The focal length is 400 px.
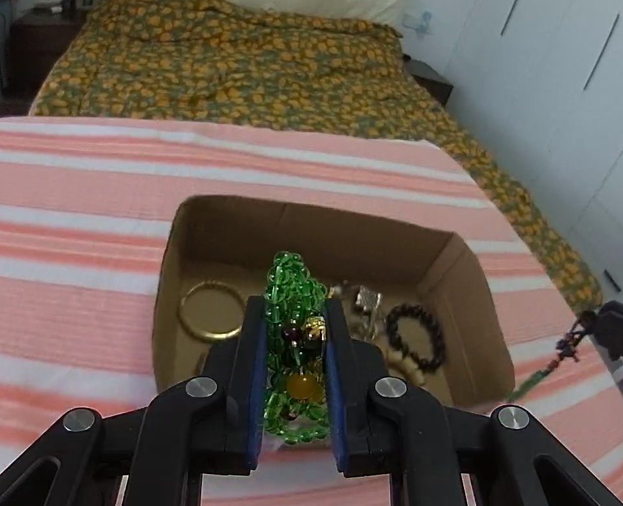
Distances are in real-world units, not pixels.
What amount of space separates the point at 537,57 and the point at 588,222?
1.03 meters

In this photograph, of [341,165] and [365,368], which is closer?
[365,368]

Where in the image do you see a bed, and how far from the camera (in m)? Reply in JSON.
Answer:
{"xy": [244, 64], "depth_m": 1.591}

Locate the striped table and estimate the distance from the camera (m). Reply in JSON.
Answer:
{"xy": [35, 298], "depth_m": 0.315}

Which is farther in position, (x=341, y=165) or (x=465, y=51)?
(x=465, y=51)

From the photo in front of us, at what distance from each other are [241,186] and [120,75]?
1.07m

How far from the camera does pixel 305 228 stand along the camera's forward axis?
392 mm

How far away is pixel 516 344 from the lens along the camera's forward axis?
46.3cm

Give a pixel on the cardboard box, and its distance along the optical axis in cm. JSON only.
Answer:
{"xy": [465, 272], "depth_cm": 41.5}

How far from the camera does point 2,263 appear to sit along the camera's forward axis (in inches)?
12.68

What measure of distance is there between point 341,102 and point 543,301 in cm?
132.4

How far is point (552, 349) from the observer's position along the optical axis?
472 mm

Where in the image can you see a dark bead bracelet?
(416,337)

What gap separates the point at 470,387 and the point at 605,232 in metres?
1.88

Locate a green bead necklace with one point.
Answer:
(292, 344)

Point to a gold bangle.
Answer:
(212, 311)

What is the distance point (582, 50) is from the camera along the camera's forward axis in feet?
5.35

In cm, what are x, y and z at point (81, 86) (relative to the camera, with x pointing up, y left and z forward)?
(54.3, 77.4, 110.8)

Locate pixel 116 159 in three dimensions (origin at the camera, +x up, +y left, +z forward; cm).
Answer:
(12.2, 26.4, 48.9)

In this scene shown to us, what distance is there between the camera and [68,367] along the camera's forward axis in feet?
0.94

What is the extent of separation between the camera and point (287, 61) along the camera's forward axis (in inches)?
68.94

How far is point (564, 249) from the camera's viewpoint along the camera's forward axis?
125.8 centimetres

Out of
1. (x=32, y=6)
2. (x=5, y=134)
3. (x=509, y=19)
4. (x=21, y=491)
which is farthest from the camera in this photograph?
(x=509, y=19)
